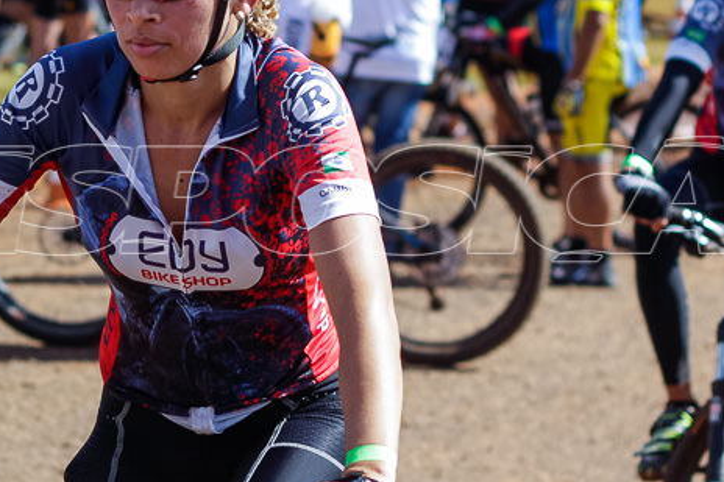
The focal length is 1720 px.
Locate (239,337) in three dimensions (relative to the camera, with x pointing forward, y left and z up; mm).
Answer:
(3293, 235, -185)

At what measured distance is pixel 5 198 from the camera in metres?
3.19

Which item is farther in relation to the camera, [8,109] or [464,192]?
[464,192]

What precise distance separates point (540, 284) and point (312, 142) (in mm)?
5188

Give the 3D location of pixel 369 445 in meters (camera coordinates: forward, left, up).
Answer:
(2.86, -0.01, -0.34)

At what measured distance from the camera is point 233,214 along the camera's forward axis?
126 inches

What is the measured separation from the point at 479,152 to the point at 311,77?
4945mm

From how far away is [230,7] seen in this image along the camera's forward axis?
10.3 feet

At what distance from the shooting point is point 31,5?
11979 mm

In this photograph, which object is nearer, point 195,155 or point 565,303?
point 195,155

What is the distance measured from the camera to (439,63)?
431 inches

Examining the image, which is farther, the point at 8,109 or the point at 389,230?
the point at 389,230

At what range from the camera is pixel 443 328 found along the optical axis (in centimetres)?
845

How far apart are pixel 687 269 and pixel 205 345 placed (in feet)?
25.3

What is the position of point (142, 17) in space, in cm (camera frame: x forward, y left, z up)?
(304, 39, 40)

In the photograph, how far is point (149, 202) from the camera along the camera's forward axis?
10.6 ft

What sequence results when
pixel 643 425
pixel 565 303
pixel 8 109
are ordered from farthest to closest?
pixel 565 303 → pixel 643 425 → pixel 8 109

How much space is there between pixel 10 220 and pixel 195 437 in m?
6.47

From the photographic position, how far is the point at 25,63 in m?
14.1

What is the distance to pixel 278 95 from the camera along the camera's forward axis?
10.4 ft

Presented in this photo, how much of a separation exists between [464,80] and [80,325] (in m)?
3.91

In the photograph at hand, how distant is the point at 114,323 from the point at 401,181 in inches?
200

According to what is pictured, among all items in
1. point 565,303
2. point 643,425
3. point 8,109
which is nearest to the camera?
point 8,109
